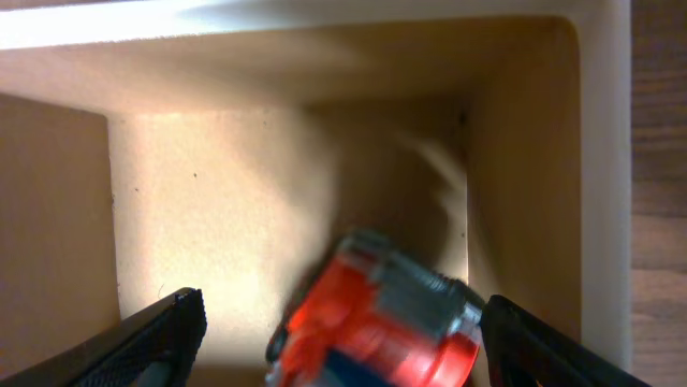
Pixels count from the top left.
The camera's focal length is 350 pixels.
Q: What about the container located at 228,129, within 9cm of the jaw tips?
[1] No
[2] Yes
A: 1
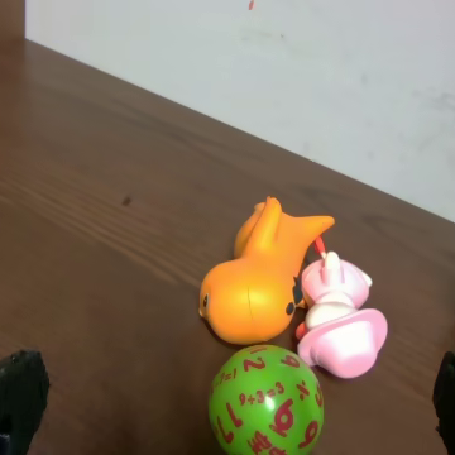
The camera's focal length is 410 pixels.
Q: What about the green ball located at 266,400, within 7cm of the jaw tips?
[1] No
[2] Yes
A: 1
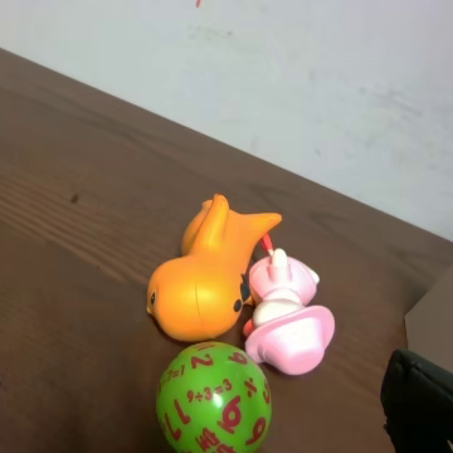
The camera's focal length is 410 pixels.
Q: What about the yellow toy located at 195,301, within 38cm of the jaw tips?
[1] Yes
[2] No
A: 1
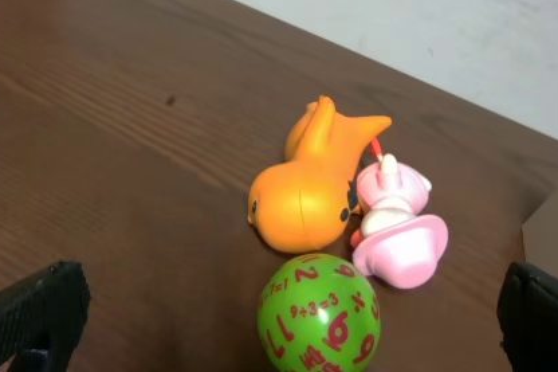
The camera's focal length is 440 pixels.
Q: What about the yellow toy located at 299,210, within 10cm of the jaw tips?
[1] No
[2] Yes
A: 1
